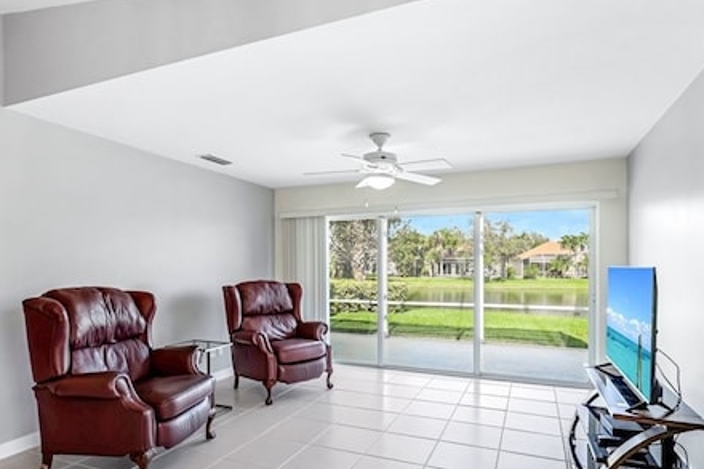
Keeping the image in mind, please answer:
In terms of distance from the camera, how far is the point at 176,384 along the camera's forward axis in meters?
2.87

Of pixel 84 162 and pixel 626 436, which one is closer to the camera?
pixel 626 436

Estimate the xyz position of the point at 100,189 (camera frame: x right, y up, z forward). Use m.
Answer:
(-2.19, 0.37, 3.70)

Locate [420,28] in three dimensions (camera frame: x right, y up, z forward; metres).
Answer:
(0.32, 0.96, 2.06)

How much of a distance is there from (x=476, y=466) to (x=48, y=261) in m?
3.49

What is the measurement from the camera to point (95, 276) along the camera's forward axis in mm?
3577

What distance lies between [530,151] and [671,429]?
2907mm

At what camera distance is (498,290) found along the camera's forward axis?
4978 millimetres

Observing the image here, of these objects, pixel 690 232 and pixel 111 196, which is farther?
pixel 111 196

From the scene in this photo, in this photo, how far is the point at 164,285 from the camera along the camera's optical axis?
4262 mm

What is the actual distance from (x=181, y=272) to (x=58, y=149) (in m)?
1.61

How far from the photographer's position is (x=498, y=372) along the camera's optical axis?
16.0 feet

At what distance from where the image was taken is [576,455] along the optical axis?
2.62m

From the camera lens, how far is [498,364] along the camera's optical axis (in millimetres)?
4957

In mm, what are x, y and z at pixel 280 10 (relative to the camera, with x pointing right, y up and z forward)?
(-344, 1075, 2133)

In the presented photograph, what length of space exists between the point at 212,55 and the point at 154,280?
262 cm

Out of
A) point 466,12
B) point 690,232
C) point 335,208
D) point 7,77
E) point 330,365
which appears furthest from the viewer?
point 335,208

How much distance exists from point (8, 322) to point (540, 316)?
5071 millimetres

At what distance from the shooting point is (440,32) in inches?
82.4

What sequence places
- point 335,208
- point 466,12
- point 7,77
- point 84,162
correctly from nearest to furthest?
point 466,12, point 7,77, point 84,162, point 335,208

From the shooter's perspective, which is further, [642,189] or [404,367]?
[404,367]

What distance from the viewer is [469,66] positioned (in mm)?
2417

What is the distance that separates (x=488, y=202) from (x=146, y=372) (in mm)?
3912
